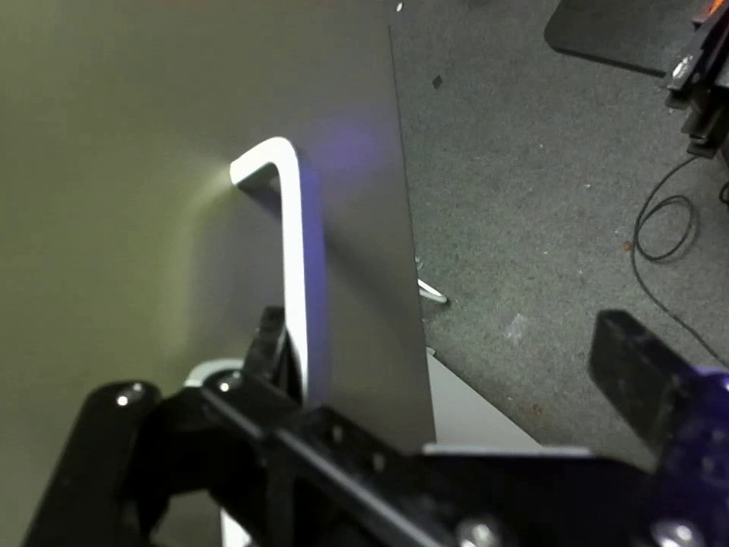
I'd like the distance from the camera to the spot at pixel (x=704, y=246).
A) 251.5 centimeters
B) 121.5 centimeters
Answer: B)
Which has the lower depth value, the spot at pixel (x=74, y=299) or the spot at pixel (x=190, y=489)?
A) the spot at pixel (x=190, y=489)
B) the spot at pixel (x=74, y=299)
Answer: A)
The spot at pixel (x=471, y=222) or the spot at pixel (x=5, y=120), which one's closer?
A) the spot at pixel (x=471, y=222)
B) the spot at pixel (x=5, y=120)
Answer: B)
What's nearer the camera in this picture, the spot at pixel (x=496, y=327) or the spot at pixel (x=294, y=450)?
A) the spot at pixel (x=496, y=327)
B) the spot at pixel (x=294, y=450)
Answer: B)
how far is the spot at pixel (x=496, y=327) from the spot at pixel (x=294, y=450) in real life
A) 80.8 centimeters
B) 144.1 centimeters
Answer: B)
